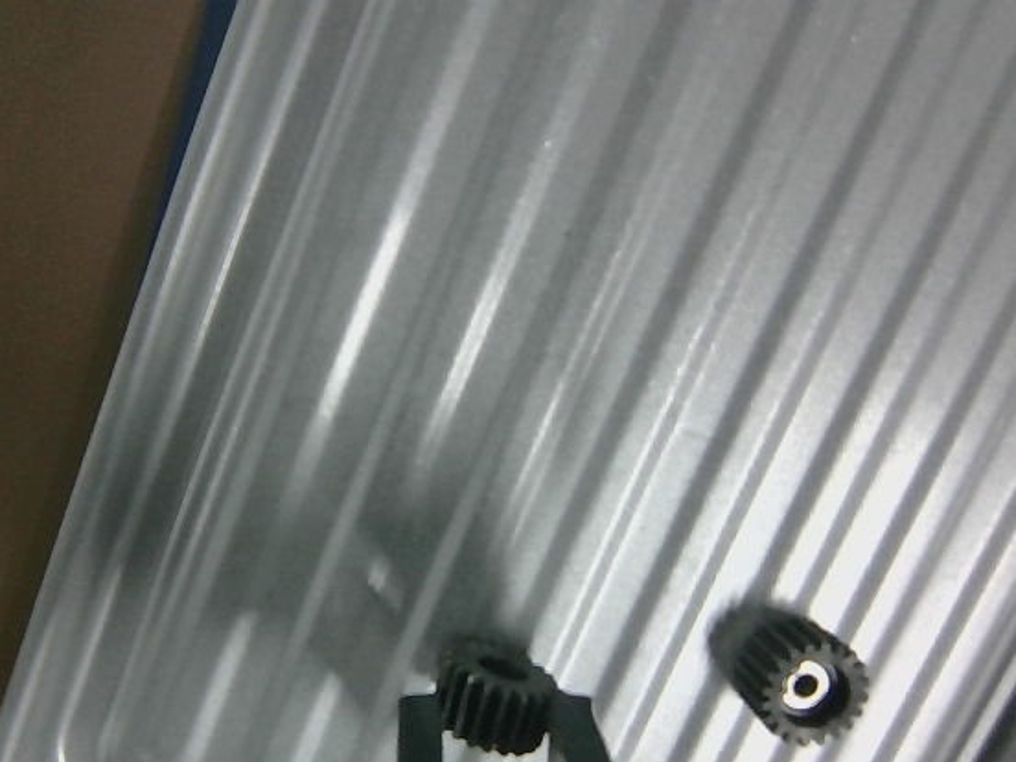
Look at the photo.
The width across the small black bearing gear at (494, 694) works out to 1.9cm.
Measured from the camera, the small black bearing gear at (494, 694) is 14.7cm away.
